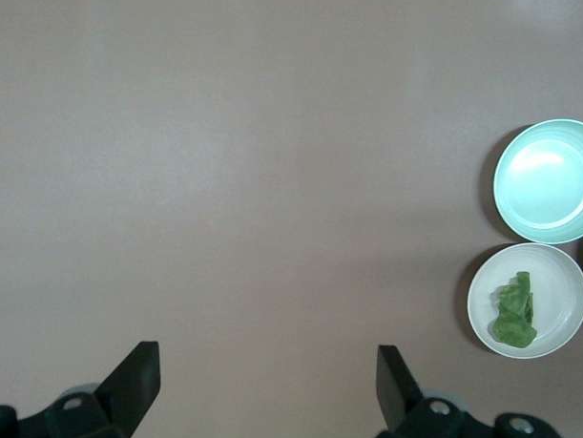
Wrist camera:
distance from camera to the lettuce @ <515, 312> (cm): 59.8
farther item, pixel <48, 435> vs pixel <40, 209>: pixel <40, 209>
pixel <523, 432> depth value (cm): 9.2
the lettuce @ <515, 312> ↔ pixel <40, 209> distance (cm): 81.0
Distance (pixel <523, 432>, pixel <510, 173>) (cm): 60.2
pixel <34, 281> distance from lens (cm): 63.3
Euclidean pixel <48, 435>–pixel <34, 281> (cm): 66.0
